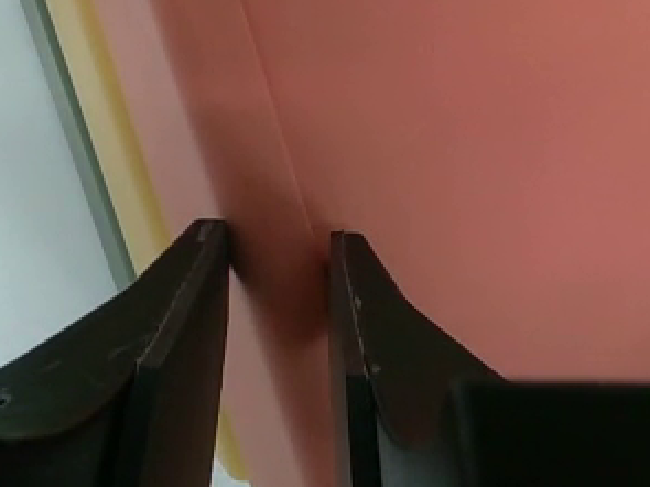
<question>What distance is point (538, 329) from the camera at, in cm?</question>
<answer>The camera is 17.2 cm from point (538, 329).</answer>
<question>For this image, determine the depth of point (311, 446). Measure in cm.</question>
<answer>That's 15.6 cm.</answer>
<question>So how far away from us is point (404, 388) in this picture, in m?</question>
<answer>I'd say 0.081 m.</answer>
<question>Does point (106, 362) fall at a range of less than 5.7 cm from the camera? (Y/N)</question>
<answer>N</answer>
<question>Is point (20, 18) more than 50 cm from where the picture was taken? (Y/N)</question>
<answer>N</answer>
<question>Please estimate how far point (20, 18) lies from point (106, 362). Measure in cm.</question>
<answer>27.5 cm or so.</answer>
